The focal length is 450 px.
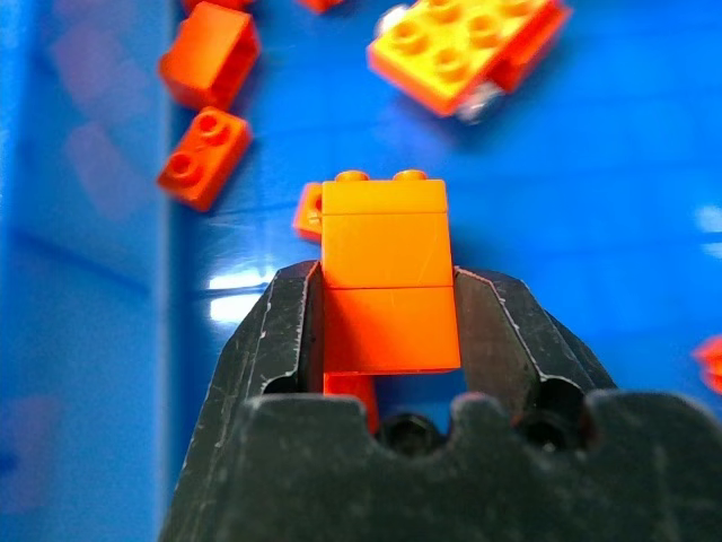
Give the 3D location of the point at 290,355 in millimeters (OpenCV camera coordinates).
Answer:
(-10, 13, 66)

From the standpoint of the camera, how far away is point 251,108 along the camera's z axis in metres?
0.151

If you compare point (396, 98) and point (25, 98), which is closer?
point (25, 98)

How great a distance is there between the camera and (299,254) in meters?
0.130

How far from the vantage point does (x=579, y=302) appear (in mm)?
132

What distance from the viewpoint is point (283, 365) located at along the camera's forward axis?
0.065m

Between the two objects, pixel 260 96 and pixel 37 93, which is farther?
pixel 260 96

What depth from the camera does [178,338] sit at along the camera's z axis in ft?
0.399

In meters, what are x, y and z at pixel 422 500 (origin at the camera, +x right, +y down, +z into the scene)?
(0.007, 0.025, 0.048)

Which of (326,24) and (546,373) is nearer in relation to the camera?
(546,373)

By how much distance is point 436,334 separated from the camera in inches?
4.04

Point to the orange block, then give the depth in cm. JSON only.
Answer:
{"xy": [387, 276], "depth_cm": 10.5}

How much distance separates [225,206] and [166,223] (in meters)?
0.018

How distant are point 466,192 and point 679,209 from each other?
0.071 m

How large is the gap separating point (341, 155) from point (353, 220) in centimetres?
4.3

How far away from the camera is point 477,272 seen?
97 mm

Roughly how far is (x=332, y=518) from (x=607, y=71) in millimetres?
177

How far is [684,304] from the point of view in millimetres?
133
